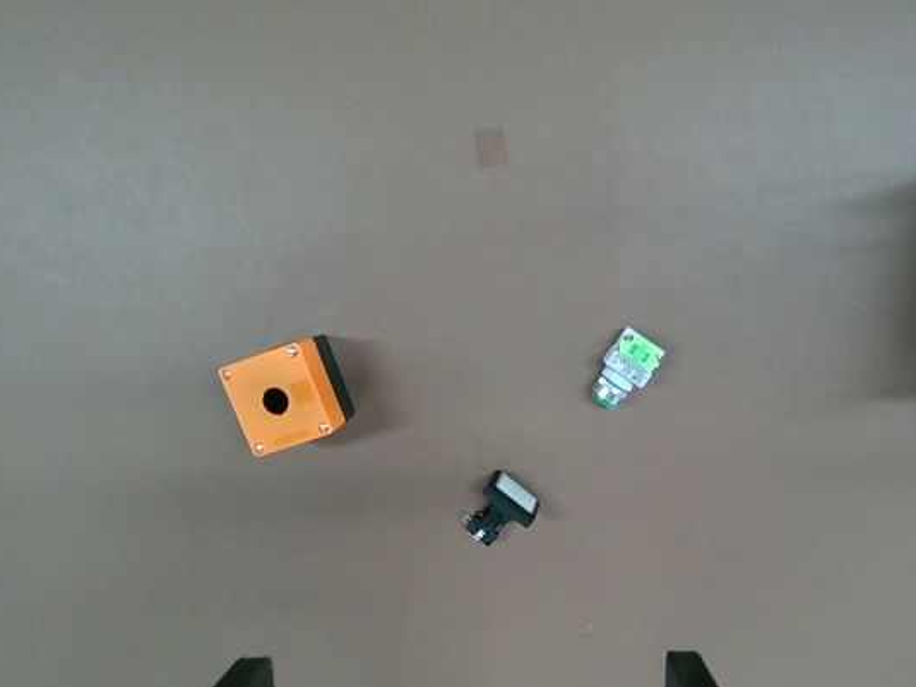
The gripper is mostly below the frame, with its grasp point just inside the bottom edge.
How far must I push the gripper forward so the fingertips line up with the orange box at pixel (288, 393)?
36.0 centimeters

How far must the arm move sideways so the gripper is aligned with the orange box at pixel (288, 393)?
16.8 centimeters left

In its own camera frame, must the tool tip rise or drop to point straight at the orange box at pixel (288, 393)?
Up

